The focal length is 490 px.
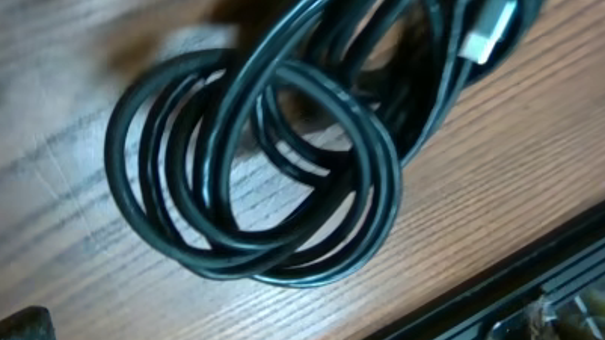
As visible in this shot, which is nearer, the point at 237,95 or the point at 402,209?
the point at 237,95

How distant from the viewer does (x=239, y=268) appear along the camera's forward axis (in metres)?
0.130

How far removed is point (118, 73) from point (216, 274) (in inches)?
2.24

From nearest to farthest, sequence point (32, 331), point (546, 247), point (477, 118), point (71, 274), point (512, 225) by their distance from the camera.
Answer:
point (32, 331), point (71, 274), point (477, 118), point (512, 225), point (546, 247)

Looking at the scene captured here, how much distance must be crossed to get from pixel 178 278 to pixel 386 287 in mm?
111

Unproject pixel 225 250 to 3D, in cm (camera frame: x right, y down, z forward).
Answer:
(-2.0, 2.1, 12.9)

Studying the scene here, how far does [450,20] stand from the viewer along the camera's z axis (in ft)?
0.424

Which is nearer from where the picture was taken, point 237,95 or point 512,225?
point 237,95

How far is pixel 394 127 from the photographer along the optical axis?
14.8cm

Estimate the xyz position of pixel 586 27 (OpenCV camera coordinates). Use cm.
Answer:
(11.1, -5.5, 19.0)

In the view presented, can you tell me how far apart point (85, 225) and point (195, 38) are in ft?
0.210

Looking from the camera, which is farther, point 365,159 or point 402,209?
point 402,209

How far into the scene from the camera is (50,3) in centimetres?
10.5

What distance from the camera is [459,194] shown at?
0.726ft

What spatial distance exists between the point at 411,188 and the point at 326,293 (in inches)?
2.46

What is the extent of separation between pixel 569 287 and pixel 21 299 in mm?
301

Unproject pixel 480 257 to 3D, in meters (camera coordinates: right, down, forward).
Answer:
(0.097, 0.048, 0.269)

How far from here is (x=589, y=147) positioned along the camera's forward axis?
249 mm

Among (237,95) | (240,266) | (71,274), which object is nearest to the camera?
(237,95)

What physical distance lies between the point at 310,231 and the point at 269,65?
1.94 inches

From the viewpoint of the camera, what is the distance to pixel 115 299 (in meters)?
0.166

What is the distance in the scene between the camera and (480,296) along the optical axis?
28.0cm

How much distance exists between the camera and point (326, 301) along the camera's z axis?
0.741 feet
